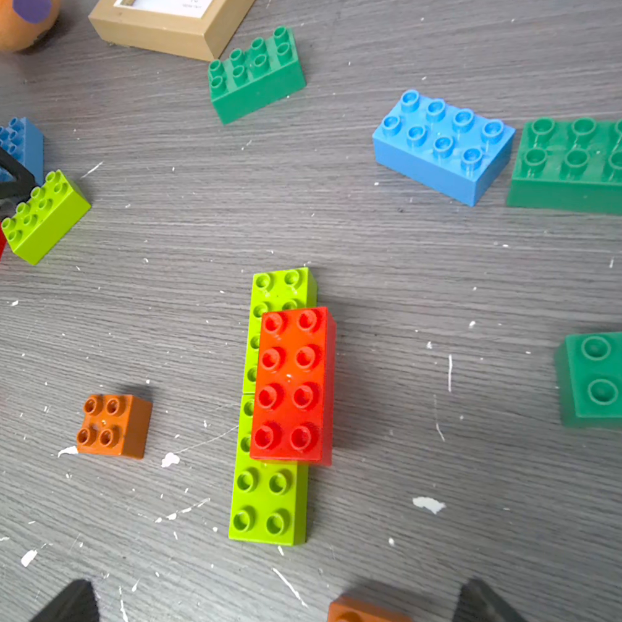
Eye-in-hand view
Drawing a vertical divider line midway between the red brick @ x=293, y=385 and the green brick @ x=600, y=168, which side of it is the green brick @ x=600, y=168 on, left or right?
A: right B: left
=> A
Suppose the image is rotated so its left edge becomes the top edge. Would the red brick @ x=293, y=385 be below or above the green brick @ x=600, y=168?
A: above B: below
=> A
